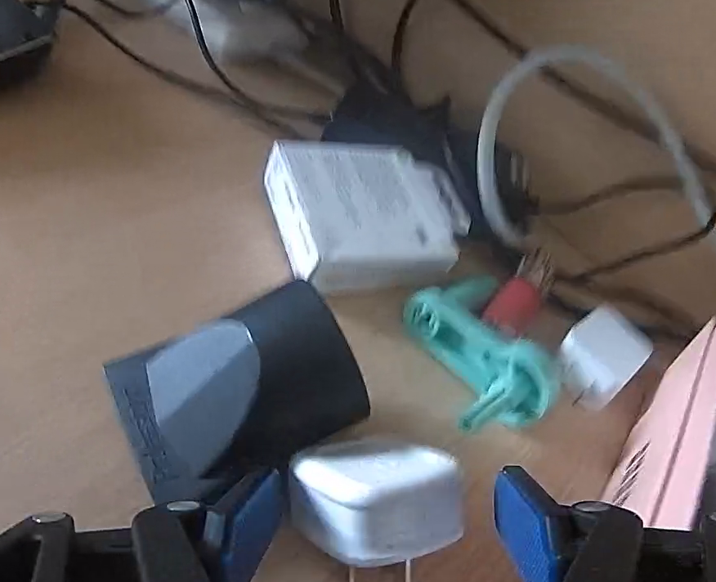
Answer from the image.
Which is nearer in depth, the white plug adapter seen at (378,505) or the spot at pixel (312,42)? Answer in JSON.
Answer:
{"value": "white plug adapter seen at (378,505)"}
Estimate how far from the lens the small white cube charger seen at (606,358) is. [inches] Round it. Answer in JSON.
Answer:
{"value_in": 10}
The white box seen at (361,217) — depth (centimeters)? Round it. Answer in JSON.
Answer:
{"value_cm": 25}
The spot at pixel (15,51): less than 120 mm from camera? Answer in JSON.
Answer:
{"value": false}
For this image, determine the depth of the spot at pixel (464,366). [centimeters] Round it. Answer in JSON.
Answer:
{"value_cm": 24}
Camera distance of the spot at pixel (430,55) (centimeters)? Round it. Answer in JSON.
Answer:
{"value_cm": 37}
